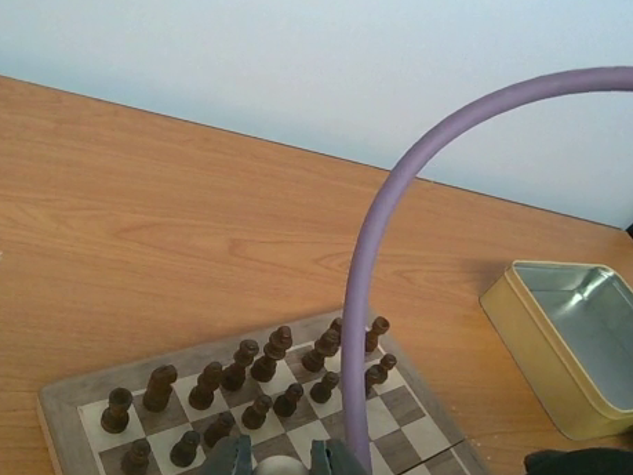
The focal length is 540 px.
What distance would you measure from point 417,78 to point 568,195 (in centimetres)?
35.8

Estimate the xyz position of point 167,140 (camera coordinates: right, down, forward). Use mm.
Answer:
(-166, -107, 596)

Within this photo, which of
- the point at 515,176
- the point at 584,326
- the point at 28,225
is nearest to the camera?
the point at 28,225

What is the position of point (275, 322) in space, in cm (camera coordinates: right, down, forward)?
(-3.7, 7.5, 47.0)

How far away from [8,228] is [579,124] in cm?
72.4

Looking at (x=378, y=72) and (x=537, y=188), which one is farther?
(x=537, y=188)

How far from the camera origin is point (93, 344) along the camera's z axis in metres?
0.382

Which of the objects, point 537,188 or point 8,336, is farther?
point 537,188

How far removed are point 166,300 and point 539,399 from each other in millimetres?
375

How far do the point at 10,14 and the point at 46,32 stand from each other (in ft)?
0.118

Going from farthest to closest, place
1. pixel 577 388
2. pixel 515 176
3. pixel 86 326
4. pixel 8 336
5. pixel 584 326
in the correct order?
pixel 515 176, pixel 584 326, pixel 577 388, pixel 86 326, pixel 8 336

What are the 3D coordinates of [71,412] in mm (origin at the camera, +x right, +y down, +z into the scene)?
(-152, 108, 316)

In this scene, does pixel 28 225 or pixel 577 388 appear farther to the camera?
pixel 577 388

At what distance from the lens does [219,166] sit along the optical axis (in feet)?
1.973

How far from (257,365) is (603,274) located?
1.592 ft

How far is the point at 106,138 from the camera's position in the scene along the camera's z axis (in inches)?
21.88

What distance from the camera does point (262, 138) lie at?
700 mm

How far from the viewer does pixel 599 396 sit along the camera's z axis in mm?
488

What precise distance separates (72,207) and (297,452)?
290 millimetres

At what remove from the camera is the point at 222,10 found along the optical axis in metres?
0.580

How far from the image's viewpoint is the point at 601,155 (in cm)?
82.8

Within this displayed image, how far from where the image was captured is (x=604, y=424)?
0.496 m

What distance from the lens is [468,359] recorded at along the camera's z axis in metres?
0.539
